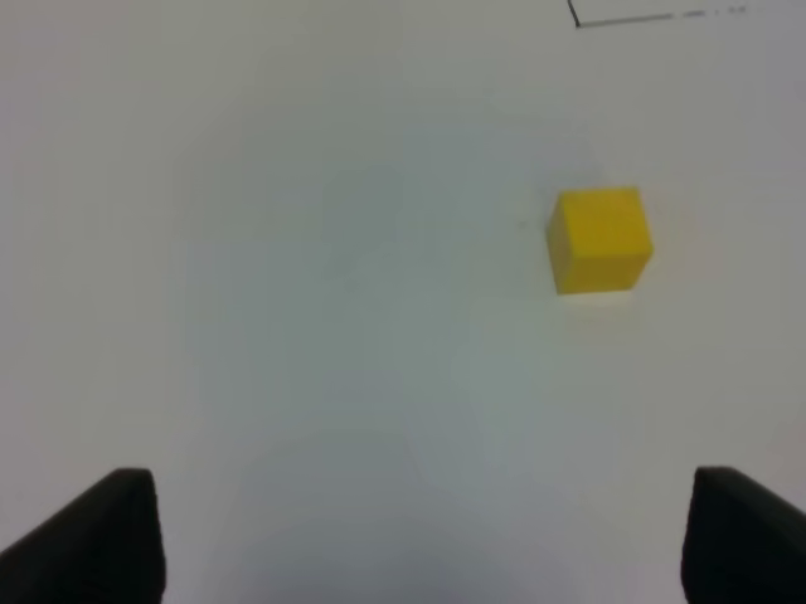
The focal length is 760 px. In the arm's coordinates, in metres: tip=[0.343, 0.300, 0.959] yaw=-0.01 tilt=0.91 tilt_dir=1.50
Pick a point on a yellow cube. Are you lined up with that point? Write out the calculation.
Yellow cube: pixel (600, 239)
Where the gripper would land if lowered vertically: below the picture
Gap right in the picture ≈ 0.098 m
Gap up in the picture ≈ 0.165 m
Picture right, in the arm's axes = (cos(yaw), sin(yaw)) = (cos(-0.01), sin(-0.01)) = (1.000, -0.010)
Picture up, in the arm's axes = (-sin(yaw), cos(yaw)) = (0.010, 1.000)
Move = gap right * picture right + gap up * picture up = 0.098 * (1.000, -0.010) + 0.165 * (0.010, 1.000) = (0.100, 0.164) m
Target = tip + move = (0.343, 0.300) + (0.100, 0.164) = (0.443, 0.464) m
Distance to move = sqrt(0.100^2 + 0.164^2) = 0.192 m
Lined up (within 0.02 m)? 0.192 >= 0.02, so no
